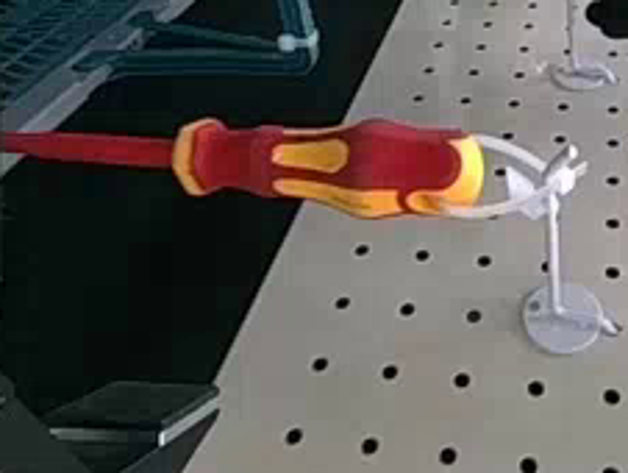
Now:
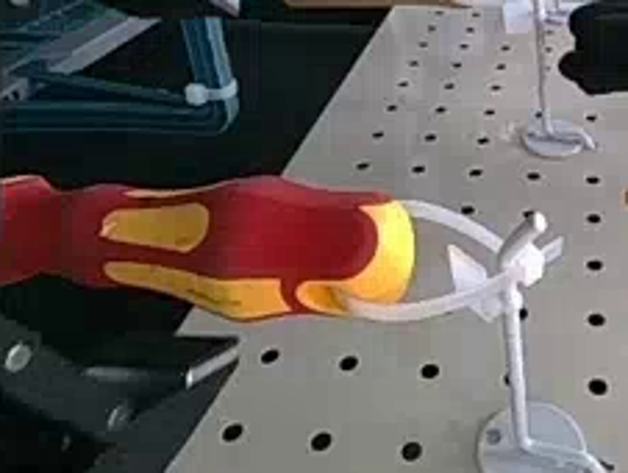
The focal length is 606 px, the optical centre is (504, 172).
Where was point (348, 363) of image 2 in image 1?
[422, 255]
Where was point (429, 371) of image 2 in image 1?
[483, 261]
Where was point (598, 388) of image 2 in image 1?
[613, 274]
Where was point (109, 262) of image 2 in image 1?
[278, 180]
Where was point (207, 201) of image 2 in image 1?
[345, 138]
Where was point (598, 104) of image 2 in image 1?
[619, 42]
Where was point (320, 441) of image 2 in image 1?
[407, 309]
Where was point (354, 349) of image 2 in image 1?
[425, 245]
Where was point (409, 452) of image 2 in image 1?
[472, 317]
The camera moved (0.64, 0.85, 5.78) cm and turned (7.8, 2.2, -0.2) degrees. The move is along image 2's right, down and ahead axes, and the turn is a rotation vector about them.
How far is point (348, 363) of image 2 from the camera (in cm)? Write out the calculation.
Same point in image 1: (422, 255)
Lens distortion: small
Without the rotation = (422, 255) rotated by (-7.8, -2.2, 0.2) degrees = (395, 342)
Shift in x = 395 − 348 = 47 px
Pixels from centre = 395 − 504 = -109 px
Depth = (focal length × move right − pixels from centre × move ahead) ÷ shift = (606 × 0.64 − (-109) × 5.78) ÷ 47 = (387.84 − (-630.02)) ÷ 47 = 1017.86 ÷ 47 = 21.7 cm
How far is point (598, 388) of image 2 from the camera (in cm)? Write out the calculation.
Same point in image 1: (613, 274)
Lens distortion: small
Without the rotation = (613, 274) rotated by (-7.8, -2.2, 0.2) degrees = (592, 361)
Shift in y = 361 − 388 = -27 px
Pixels from centre = 361 − 172 = 189 px
Depth = (focal length × move down − pixels from centre × move ahead) ÷ shift = (606 × 0.85 − 189 × 5.78) ÷ (-27) = (515.1 − 1092.42) ÷ (-27) = -577.32 ÷ (-27) = 21.4 cm
